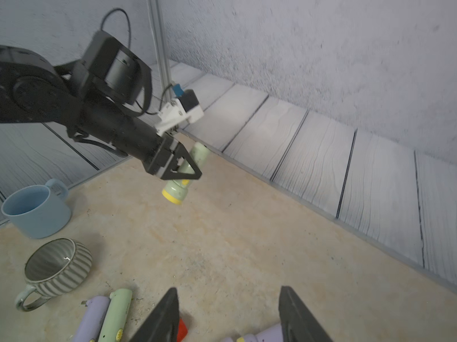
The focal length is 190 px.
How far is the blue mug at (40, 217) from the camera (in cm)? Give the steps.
Physical size: about 12.3 cm
Opposite edges: (30, 185), (46, 236)
Size in the image = sqrt((46 - 30)^2 + (236 - 185)^2) = 53 px
Depth = focal length * physical size / size in the image = 190 * 12.3 / 53 = 44.1 cm
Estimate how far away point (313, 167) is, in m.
0.561
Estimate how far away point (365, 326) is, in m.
0.396
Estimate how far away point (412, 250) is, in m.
0.471
